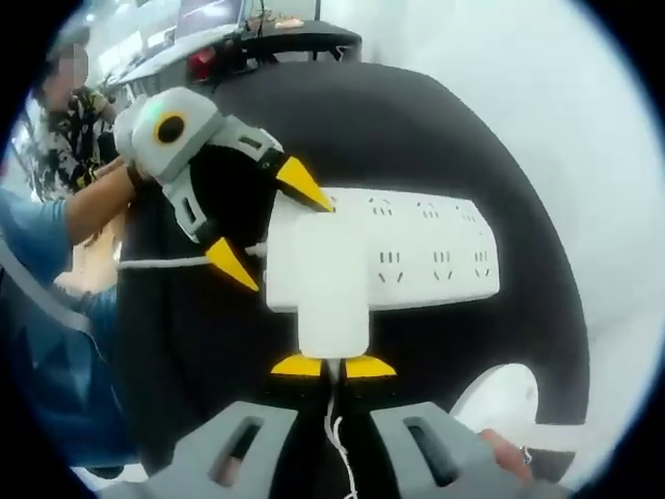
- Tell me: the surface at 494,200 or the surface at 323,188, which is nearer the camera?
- the surface at 323,188
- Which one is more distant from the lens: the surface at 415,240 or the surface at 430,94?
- the surface at 430,94
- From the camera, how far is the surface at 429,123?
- 305 mm
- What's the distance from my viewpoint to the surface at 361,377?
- 78 mm
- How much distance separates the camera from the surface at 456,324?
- 169 mm
